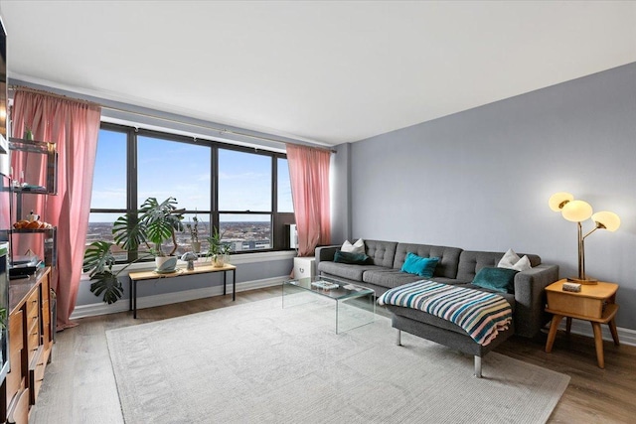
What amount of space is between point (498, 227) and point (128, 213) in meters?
4.50

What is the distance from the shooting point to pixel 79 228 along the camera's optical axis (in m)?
3.25

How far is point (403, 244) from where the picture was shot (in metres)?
4.33

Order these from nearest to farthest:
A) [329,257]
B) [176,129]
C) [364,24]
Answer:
[364,24] < [176,129] < [329,257]

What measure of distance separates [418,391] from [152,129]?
4168mm

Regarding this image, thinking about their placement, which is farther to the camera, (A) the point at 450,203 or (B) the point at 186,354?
(A) the point at 450,203

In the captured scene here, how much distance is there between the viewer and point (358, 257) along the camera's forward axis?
14.8 ft

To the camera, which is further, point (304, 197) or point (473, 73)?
point (304, 197)

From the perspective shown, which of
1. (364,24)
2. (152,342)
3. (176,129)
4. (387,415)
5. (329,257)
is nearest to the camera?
(387,415)

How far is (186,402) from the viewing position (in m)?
1.89

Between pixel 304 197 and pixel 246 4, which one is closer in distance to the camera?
pixel 246 4

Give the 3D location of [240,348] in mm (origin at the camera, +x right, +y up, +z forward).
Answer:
(-677, -1196, 2648)

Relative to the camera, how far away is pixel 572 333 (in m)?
3.02

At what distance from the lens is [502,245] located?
3.56 meters

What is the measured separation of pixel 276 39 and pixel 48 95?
252cm

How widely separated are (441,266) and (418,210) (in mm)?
975

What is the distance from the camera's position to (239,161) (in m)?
4.98

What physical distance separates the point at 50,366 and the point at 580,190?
16.2 ft

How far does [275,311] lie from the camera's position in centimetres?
363

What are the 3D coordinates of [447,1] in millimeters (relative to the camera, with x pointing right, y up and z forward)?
(844, 1371, 1962)

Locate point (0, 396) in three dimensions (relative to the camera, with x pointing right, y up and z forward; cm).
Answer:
(-128, -75, 122)

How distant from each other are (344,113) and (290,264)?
270 cm

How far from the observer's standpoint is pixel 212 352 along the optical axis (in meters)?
2.58
